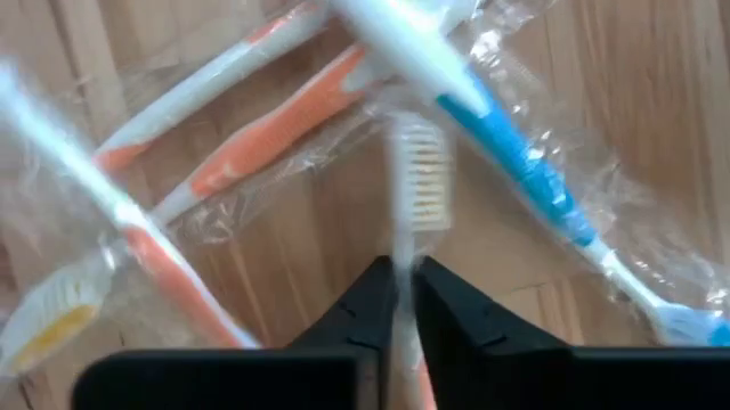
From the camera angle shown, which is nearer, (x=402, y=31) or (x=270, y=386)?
(x=270, y=386)

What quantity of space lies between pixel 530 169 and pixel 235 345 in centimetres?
9.9

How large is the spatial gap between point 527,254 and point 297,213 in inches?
2.77

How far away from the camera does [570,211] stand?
4.25 inches

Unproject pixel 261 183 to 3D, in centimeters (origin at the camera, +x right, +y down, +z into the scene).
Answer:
(-3.2, -0.6, 10.6)

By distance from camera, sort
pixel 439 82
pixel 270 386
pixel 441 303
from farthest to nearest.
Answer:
1. pixel 439 82
2. pixel 441 303
3. pixel 270 386

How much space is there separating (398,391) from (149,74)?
117mm

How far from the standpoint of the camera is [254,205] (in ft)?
0.352

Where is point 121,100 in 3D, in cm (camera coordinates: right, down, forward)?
(-7.1, -2.9, 10.3)

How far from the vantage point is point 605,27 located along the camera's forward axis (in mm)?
108

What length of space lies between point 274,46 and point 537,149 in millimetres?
81

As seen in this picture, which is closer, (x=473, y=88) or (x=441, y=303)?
(x=441, y=303)

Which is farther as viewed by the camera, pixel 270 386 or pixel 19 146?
pixel 19 146

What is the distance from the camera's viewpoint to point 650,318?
0.115 meters

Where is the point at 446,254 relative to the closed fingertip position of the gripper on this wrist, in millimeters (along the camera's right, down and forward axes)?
(12, -3, 2)

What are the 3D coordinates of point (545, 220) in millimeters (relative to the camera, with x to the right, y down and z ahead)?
(52, 5, 110)

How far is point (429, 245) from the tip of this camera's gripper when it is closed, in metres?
0.009

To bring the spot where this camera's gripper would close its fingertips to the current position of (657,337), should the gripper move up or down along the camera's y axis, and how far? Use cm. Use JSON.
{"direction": "down", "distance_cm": 2.4}

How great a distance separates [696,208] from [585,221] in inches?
1.43

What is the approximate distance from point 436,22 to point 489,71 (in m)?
0.021

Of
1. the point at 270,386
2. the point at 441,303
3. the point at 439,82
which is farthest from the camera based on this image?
the point at 439,82

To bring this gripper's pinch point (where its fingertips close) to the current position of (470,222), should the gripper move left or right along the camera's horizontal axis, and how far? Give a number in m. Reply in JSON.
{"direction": "right", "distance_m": 0.019}

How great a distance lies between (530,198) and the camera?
10.8 cm

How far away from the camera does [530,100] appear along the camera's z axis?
0.108 meters

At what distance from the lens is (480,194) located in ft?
0.362

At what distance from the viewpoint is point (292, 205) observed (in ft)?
0.354

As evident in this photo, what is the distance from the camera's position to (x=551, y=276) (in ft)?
0.371
